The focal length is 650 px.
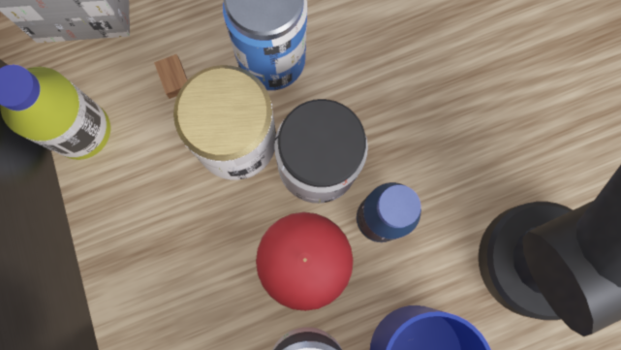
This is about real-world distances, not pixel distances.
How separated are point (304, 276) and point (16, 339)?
0.204m

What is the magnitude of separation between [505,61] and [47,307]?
444mm

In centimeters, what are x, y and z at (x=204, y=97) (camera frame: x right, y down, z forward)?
(-7.9, -5.8, 47.8)

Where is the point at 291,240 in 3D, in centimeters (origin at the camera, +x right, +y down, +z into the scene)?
(-1.5, 5.1, 50.4)

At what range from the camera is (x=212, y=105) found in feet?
1.567

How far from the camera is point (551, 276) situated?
43.3 centimetres

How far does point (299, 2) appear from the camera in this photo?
456 millimetres

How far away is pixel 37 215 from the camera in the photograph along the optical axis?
0.503 metres

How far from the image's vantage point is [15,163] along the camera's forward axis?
0.488m

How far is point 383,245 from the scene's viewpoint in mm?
575

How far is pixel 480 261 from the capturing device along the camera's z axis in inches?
22.25

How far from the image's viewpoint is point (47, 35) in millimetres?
579

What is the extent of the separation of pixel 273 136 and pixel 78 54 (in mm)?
212

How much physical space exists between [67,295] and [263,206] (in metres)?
0.178

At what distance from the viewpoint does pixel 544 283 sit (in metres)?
0.451

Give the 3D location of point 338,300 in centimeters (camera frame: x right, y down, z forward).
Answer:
(2.4, 10.8, 56.7)
